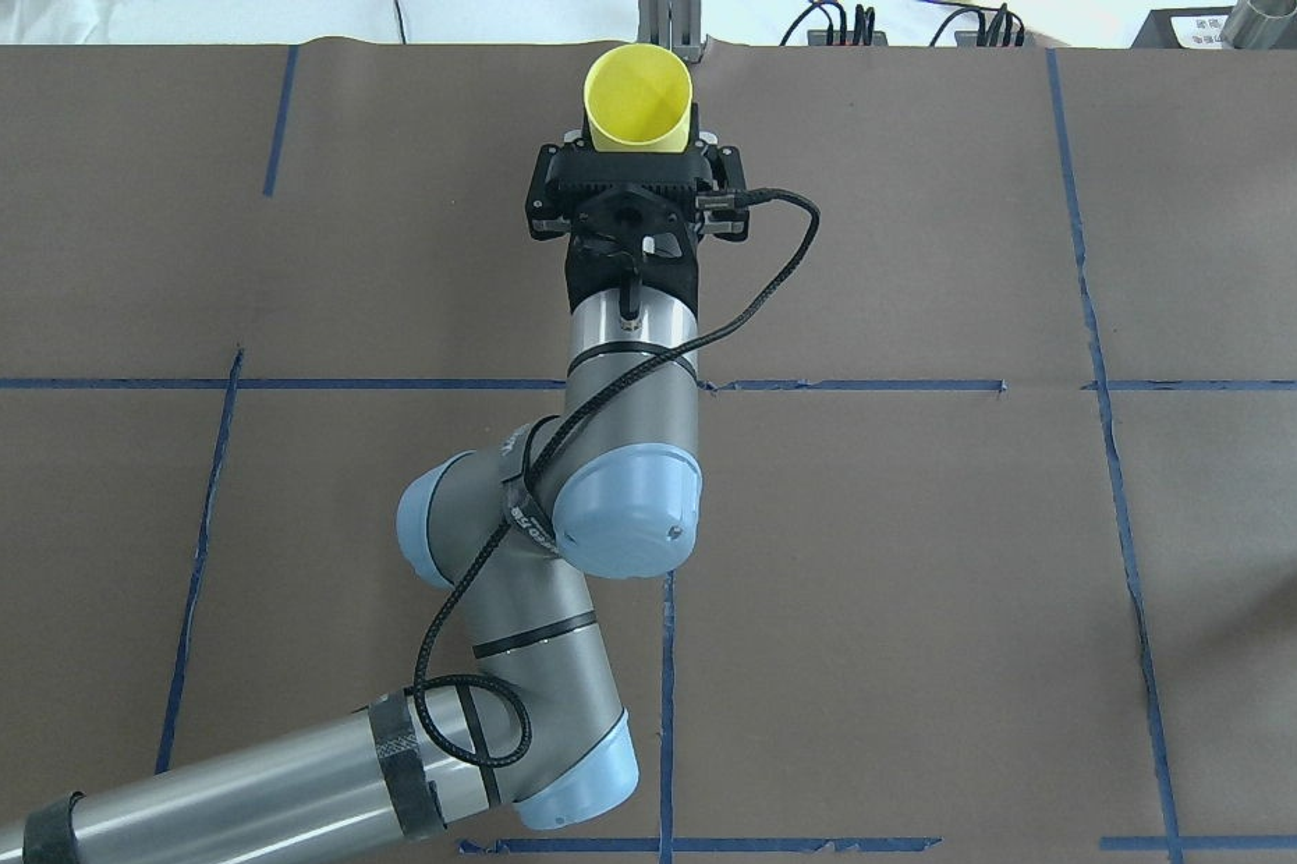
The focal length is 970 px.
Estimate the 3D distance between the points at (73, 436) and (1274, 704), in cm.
105.6
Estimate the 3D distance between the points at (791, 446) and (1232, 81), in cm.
64.0
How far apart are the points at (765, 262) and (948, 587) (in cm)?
35.7
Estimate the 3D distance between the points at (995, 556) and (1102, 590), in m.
0.092
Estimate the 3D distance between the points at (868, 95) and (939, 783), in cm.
69.2
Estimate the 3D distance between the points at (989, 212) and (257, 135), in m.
0.743
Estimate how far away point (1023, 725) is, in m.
0.791
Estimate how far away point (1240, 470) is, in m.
0.870
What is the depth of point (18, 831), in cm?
48.1
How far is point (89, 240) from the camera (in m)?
0.945
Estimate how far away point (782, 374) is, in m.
0.900
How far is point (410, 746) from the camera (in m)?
0.524
